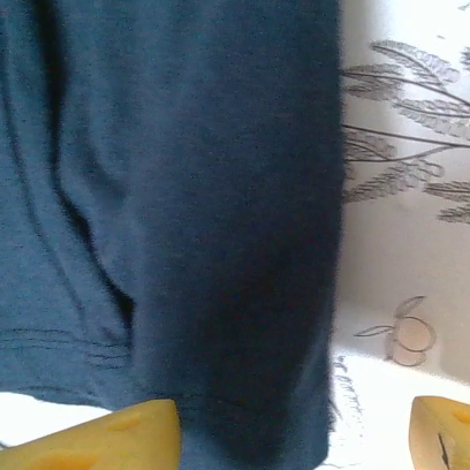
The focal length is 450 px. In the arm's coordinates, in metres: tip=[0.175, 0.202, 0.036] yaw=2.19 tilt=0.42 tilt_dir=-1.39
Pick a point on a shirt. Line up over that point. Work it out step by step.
Shirt: at (149, 179)
Spot straight below the gripper: (319, 378)
Error right in the picture ≈ -0.036 m
Error up in the picture ≈ 0.048 m
Picture right, in the arm's axes = (cos(yaw), sin(yaw)) = (cos(2.19), sin(2.19)) = (-0.580, 0.814)
Picture up, in the arm's axes = (-sin(yaw), cos(yaw)) = (-0.814, -0.580)
Move = error right * picture right + error up * picture up = -0.036 * (-0.580, 0.814) + 0.048 * (-0.814, -0.580) = (-0.018, -0.057) m
New position = tip + move = (0.175, 0.202) + (-0.018, -0.057) = (0.157, 0.145) m
Distance to move = sqrt((-0.018)^2 + (-0.057)^2) = 0.060 m
Lined up already (within 0.02 m)? 0.060 >= 0.02, so no
